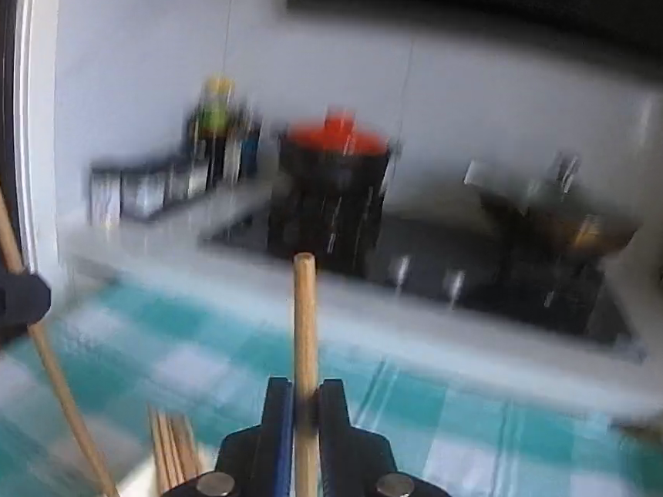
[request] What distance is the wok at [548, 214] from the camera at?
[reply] ~645mm
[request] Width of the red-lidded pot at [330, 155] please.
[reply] ~201mm
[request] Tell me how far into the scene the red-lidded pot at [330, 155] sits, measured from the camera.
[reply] ~802mm
